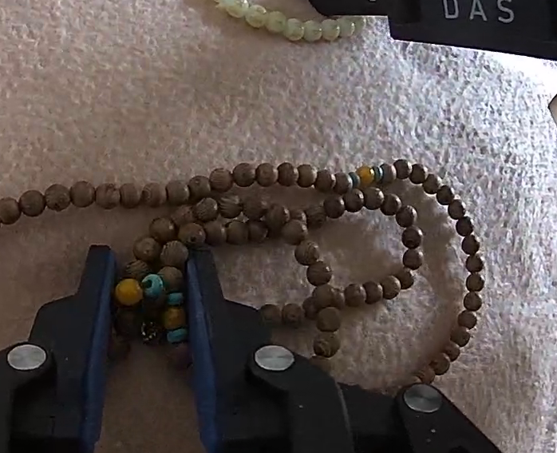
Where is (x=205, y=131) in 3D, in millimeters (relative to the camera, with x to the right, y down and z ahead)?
(-21, -27, 140)

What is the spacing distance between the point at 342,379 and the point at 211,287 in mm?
51

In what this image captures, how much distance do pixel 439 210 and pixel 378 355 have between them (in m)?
0.054

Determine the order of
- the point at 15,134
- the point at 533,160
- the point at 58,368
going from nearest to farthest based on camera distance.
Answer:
1. the point at 58,368
2. the point at 15,134
3. the point at 533,160

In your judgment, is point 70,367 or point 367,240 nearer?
point 70,367

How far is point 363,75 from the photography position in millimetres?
171

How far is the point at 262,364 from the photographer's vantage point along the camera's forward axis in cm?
8.2

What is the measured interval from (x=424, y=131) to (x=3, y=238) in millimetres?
142

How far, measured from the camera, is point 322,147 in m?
0.154

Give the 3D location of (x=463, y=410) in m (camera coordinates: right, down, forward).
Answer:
(0.062, 0.060, 0.144)

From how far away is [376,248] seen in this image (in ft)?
0.485

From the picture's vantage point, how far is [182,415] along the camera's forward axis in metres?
0.114

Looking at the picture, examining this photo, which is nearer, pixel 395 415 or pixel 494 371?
pixel 395 415

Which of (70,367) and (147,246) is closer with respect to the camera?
(70,367)

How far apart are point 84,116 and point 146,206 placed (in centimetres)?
3.1

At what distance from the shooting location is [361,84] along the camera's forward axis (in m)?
0.169

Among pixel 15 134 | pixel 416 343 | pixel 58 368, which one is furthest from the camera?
pixel 416 343

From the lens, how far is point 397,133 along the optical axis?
0.167 metres

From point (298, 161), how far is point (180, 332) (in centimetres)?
6.3

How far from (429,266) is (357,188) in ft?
0.116

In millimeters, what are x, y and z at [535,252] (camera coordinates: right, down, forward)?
(104, 14, 178)

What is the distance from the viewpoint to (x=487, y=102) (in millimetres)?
193

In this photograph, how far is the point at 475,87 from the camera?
0.638 feet
